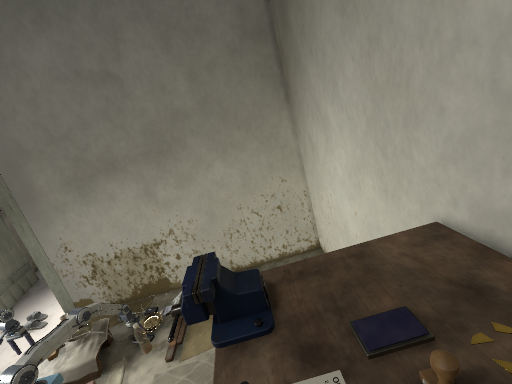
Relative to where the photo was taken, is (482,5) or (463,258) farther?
(463,258)

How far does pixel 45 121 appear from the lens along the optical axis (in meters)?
1.862

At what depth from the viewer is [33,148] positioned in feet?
6.245

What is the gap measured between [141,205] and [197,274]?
1.766 m

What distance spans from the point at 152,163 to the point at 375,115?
1.671m

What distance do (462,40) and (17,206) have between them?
274.8 centimetres

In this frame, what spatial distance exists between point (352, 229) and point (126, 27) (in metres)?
1.971

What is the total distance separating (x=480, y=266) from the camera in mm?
515

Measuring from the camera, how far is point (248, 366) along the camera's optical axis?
17.39 inches

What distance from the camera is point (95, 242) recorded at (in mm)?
2141

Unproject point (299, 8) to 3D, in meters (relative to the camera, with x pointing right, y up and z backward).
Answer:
(0.214, 0.905, -1.263)

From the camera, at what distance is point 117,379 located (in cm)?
155.4

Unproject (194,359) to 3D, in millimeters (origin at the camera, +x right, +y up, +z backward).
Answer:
(-372, -1014, -1551)

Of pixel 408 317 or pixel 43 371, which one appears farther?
pixel 43 371

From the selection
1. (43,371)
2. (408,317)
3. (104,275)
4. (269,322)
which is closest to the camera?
(408,317)

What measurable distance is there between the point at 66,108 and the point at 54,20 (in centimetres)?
55.8

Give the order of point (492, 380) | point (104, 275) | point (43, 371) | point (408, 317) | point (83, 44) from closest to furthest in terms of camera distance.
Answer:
point (492, 380) < point (408, 317) < point (43, 371) < point (83, 44) < point (104, 275)

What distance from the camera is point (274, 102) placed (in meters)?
1.970

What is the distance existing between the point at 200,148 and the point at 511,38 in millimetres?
1813

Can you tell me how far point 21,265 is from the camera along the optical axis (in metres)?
3.100

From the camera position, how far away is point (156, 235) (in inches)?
85.53

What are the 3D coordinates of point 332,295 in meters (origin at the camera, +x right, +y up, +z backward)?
(0.163, -0.221, -0.546)

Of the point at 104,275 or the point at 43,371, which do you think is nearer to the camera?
the point at 43,371
